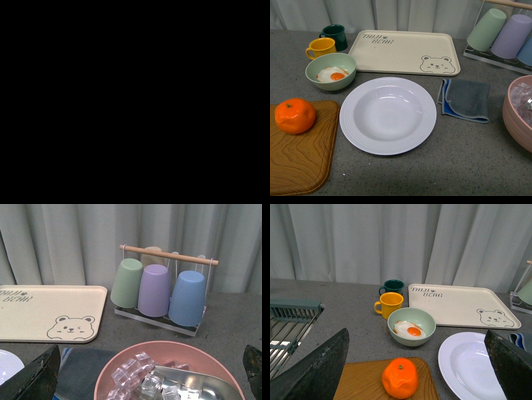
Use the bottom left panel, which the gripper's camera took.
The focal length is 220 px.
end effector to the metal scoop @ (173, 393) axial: 124 mm
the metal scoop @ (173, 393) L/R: Right
